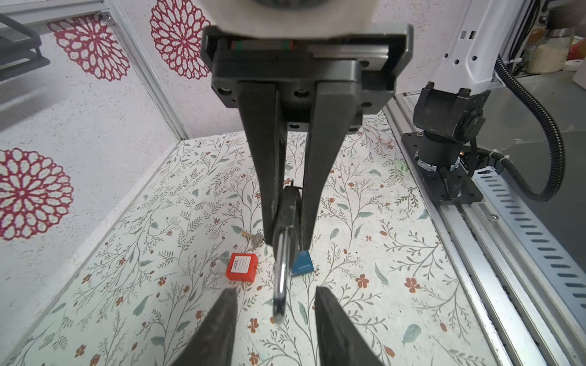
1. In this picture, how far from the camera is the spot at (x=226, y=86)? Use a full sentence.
The spot at (x=226, y=86) is at a depth of 10.3 cm.
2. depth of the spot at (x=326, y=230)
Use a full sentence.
The distance from the camera to the spot at (x=326, y=230) comes out to 37.1 cm.
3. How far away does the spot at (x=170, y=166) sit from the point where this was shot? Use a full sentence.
Looking through the camera, the spot at (x=170, y=166) is about 67.4 cm away.
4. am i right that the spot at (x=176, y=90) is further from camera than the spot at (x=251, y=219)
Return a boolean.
true
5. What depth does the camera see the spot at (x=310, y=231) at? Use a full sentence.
In this image, the depth of the spot at (x=310, y=231) is roughly 10.8 cm.
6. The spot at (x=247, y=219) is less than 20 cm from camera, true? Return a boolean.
false
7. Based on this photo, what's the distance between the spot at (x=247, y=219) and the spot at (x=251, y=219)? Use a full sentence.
The segment joining the spot at (x=247, y=219) and the spot at (x=251, y=219) has a length of 1.0 cm.
